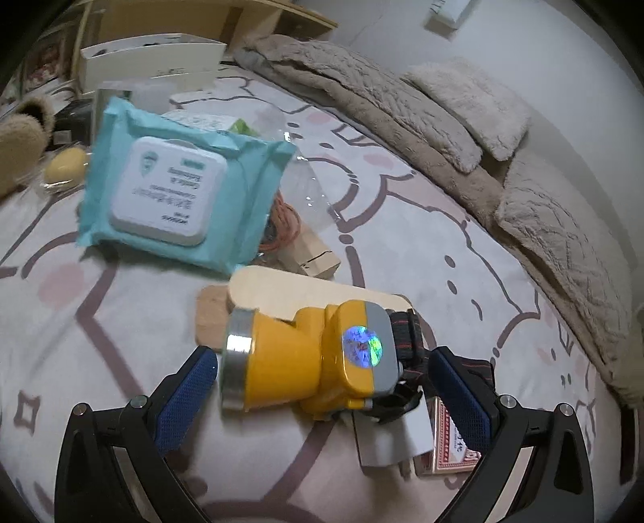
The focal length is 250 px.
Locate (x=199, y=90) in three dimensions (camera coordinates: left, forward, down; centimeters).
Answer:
(27.4, 37.4, -40.6)

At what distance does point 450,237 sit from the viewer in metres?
0.327

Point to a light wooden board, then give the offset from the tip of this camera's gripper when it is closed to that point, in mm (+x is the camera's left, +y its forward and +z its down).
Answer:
[281, 293], offset (27, 19, -26)

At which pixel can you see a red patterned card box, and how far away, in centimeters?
(449, 442), 12.8 centimeters

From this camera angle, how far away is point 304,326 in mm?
116

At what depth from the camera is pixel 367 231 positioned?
0.252 metres

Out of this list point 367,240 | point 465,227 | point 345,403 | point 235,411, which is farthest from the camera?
point 465,227

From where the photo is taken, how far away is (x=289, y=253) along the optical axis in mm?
174

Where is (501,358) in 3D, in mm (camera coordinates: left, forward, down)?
(-201, 218, 93)

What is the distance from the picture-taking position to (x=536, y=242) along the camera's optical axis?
1.330 feet

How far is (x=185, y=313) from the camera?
5.27 inches

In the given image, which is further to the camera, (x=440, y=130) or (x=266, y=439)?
(x=440, y=130)

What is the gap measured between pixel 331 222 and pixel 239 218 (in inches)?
4.19

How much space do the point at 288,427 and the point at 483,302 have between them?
269mm

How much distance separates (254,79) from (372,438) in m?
0.768

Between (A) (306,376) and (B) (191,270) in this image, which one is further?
(B) (191,270)

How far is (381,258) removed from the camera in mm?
235

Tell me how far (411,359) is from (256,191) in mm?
133

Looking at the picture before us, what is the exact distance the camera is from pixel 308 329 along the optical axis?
11.4 centimetres
